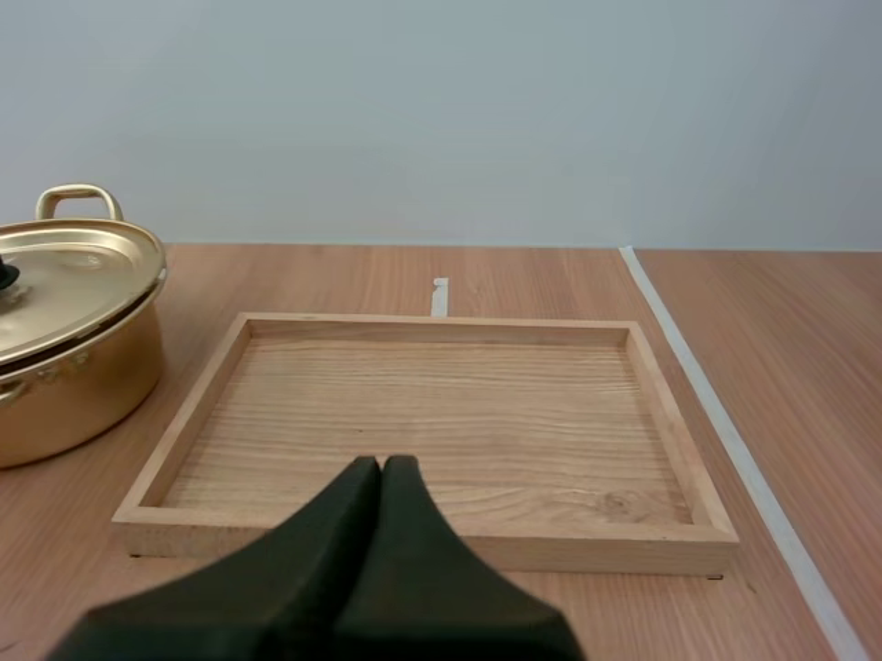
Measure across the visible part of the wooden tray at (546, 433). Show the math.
Real size: about 26.0 cm
Edges: (164, 436), (697, 449)
Size in pixels = sqrt((697 - 164)^2 + (449 - 436)^2) = 533 px
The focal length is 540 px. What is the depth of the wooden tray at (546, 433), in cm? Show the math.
Depth = focal length * real size / size in pixels = 540 * 26.0 / 533 = 26.3 cm
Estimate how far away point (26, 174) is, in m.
0.449
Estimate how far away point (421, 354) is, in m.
0.340
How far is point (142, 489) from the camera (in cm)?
23.6
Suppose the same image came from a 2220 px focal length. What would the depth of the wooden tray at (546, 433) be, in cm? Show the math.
Depth = focal length * real size / size in pixels = 2220 * 26.0 / 533 = 108.3 cm
